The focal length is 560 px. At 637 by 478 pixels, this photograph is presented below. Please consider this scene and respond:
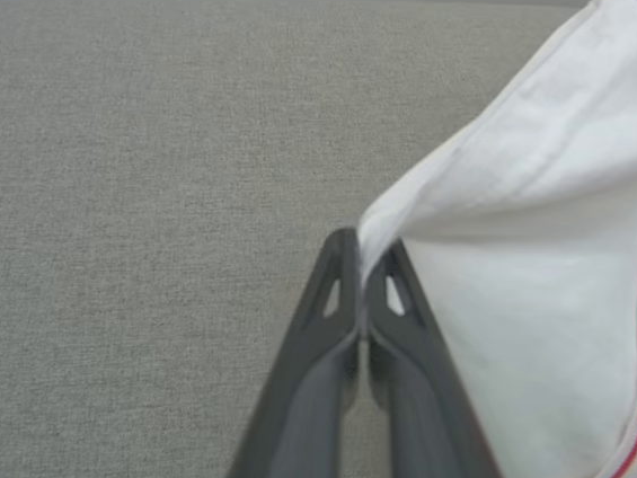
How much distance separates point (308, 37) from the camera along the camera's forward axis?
1.253 ft

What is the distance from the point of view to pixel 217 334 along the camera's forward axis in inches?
9.97

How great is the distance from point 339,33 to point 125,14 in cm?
15.4

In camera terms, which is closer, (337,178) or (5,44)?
(337,178)

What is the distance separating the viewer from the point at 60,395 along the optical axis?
0.237 meters

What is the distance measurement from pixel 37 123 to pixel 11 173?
37 mm

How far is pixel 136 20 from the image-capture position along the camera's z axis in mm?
385

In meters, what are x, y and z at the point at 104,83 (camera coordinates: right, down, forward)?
(-0.132, -0.096, 0.338)

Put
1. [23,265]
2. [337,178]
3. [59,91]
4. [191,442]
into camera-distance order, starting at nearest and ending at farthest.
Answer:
[191,442] < [23,265] < [337,178] < [59,91]

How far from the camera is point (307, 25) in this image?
0.392 meters

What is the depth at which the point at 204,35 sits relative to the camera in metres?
0.377

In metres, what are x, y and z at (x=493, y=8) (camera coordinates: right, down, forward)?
(0.144, -0.190, 0.436)

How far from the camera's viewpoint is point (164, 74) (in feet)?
1.136

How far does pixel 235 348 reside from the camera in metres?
0.251

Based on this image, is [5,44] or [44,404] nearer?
[44,404]

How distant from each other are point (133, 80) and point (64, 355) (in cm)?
17.7

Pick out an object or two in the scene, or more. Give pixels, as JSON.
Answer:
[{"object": "white sleeve", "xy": [558, 272]}]

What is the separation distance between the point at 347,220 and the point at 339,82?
0.110 metres
